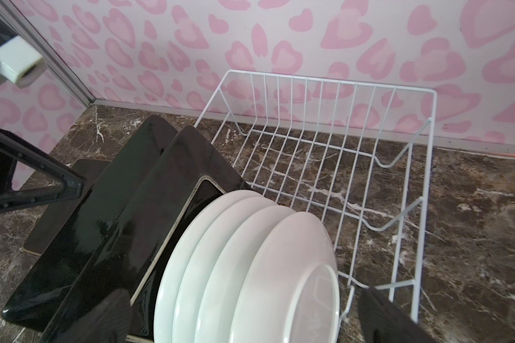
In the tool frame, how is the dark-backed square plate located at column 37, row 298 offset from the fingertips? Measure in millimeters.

Shift 168 millimetres left, 85 millimetres down and 61 millimetres forward.

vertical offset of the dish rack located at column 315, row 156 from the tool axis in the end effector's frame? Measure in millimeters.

In the gripper's frame, the vertical correction needed to align with the dish rack located at column 315, row 156 is 92 millimetres down.

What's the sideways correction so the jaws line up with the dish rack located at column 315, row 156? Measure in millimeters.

Probably 136 millimetres right.

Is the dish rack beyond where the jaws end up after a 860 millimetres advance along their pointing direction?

No

